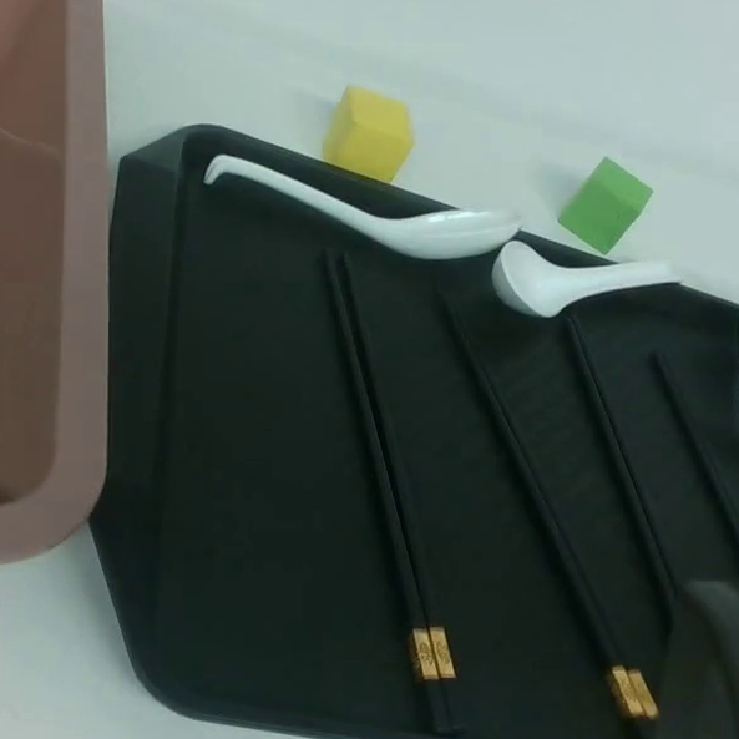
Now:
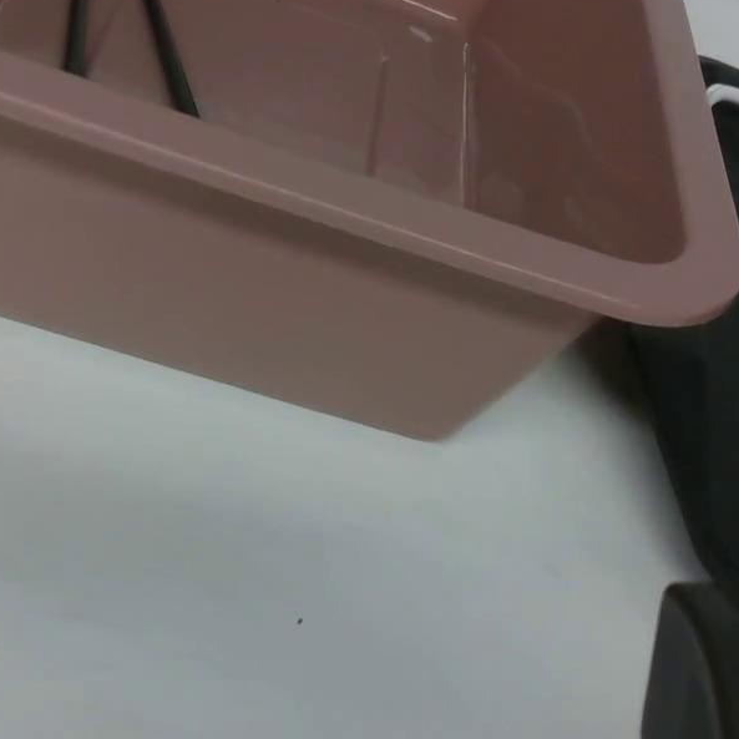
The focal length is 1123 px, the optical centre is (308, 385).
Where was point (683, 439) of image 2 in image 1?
[136, 553]
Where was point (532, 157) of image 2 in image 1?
[0, 296]
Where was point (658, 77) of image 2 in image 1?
[62, 267]
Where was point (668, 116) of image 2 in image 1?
[63, 313]
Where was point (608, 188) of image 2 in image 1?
[30, 366]
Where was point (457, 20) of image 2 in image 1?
out of view
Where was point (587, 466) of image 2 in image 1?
[54, 588]
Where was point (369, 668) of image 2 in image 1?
out of view
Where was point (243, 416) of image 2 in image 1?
out of view
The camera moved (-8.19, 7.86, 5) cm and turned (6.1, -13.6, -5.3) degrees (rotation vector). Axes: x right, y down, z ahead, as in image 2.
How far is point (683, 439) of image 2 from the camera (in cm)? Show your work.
Match in image 1: (136, 553)
Lens distortion: small
Without the rotation = (136, 553) rotated by (-6.1, 13.6, 5.3) degrees = (383, 671)
Parallax in x = 383 − 683 = -300 px
Pixels from centre = 383 − 308 = 75 px
Depth = (focal length × move right − pixels from centre × move ahead) / parallax = (1123 × (-8.19) − 75 × 5) / (-300) = (-9197.37 − 375) / (-300) = -9572.37 / (-300) = 31.9 cm
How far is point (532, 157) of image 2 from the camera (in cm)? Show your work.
Match in image 1: (0, 296)
Lens distortion: small
Without the rotation = (0, 296) rotated by (-6.1, 13.6, 5.3) degrees = (278, 402)
Parallax in x = 278 − 532 = -254 px
Pixels from centre = 278 − 308 = -30 px
Depth = (focal length × move right − pixels from centre × move ahead) / parallax = (1123 × (-8.19) − (-30) × 5) / (-254) = (-9197.37 − (-150)) / (-254) = -9047.37 / (-254) = 35.6 cm
